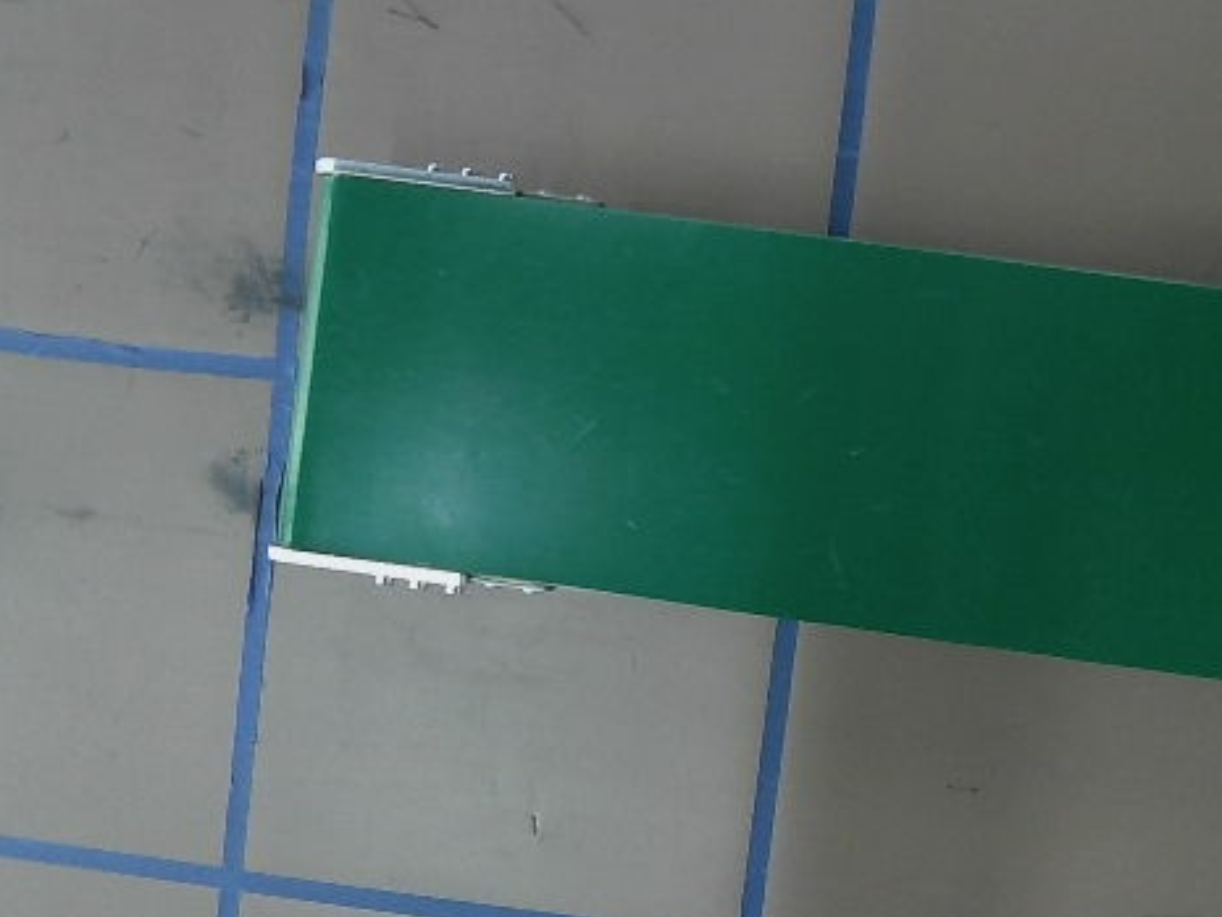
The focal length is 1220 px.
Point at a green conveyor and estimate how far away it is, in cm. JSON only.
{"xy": [1107, 469], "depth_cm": 46.6}
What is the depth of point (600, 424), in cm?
47.6
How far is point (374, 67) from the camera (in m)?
0.544
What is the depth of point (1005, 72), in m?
0.529
